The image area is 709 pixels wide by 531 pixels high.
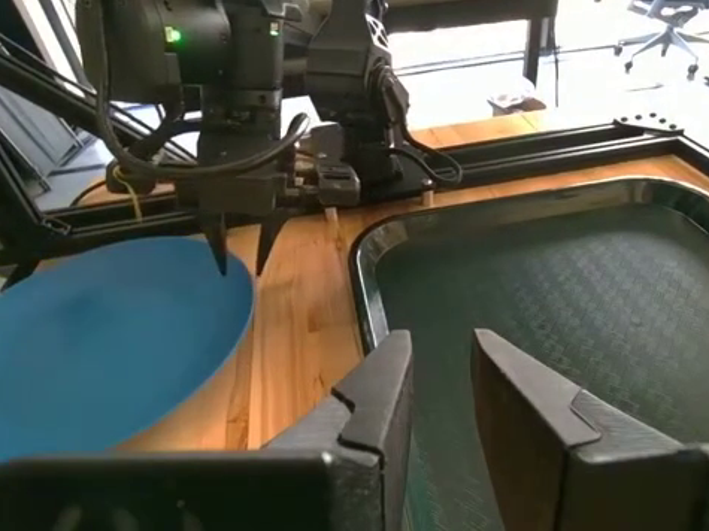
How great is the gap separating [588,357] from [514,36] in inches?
123.04

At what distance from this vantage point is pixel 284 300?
427 mm

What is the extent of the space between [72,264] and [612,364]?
476 millimetres

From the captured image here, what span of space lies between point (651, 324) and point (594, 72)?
3541mm

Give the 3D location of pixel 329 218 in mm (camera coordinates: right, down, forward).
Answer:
(-25, -49, 515)

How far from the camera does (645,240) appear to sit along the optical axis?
0.427m

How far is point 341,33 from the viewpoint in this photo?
0.437 meters

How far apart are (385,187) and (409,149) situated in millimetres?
48

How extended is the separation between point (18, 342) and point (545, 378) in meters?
0.458

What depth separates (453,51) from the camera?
3096mm

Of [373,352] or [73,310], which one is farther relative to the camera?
[73,310]

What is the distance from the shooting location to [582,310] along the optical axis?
36.9 centimetres

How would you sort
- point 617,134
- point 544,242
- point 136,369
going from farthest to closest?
1. point 617,134
2. point 544,242
3. point 136,369

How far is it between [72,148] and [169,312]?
2573mm

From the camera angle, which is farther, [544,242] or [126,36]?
[544,242]

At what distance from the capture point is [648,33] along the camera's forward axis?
3324mm

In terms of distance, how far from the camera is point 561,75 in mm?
3251

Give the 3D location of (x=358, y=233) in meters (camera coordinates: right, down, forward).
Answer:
(0.006, -0.032, 0.493)

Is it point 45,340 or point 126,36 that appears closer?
point 126,36

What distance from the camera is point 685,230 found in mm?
432

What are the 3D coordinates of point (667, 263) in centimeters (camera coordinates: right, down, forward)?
(27.4, -0.2, 40.0)

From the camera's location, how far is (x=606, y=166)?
1.763ft

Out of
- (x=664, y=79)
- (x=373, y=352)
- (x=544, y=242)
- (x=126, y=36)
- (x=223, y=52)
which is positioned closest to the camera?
(x=373, y=352)
